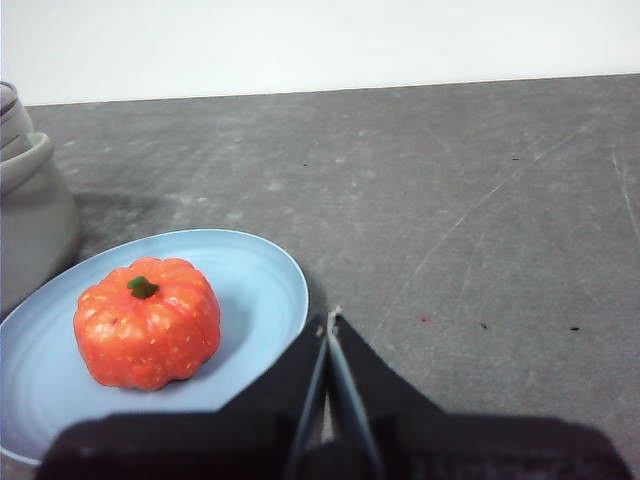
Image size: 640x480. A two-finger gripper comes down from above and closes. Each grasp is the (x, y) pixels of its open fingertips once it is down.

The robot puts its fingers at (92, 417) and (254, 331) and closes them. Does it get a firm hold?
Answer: No

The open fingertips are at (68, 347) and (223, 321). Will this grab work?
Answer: Yes

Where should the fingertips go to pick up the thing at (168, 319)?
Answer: [[68, 356], [222, 288]]

